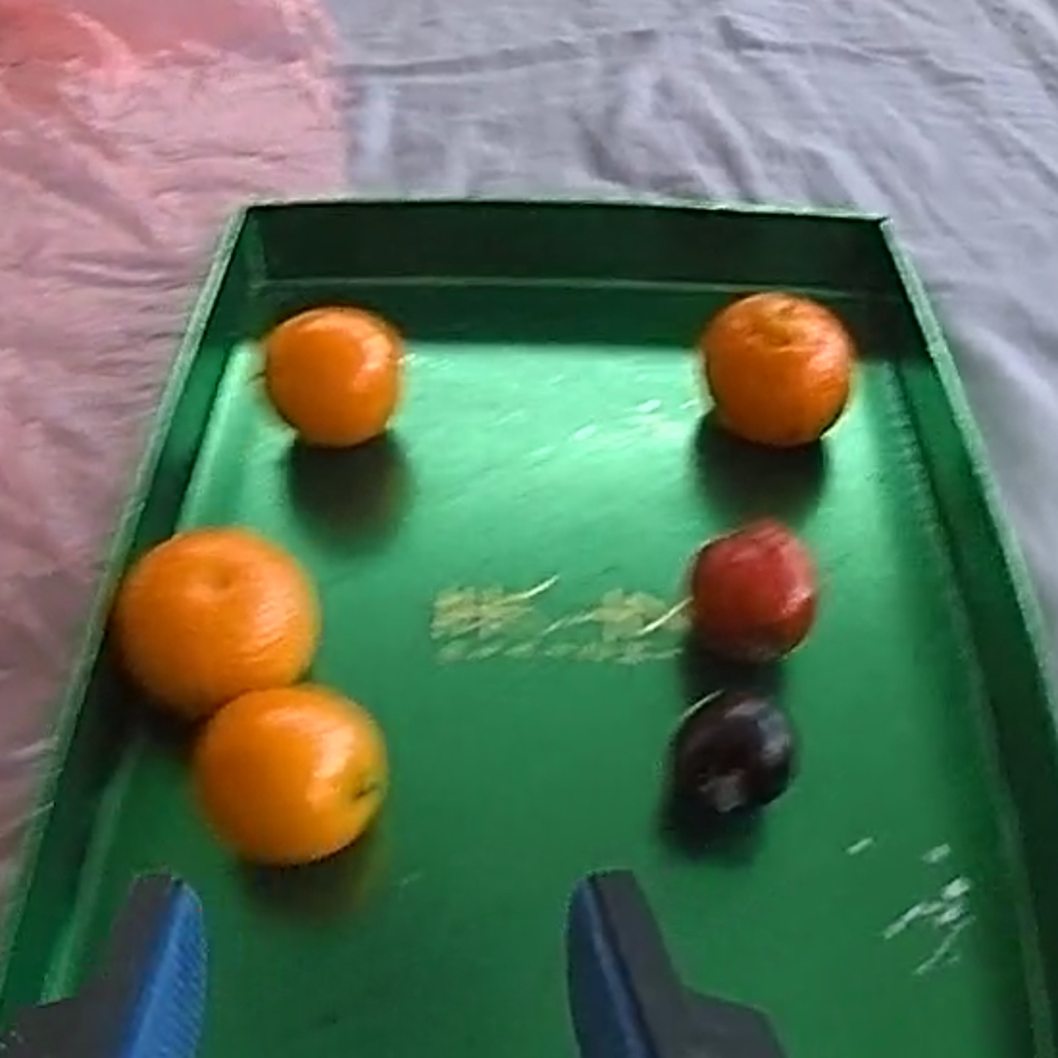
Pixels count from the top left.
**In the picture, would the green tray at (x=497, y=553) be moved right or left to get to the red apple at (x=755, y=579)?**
right

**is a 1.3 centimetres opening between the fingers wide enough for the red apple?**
no

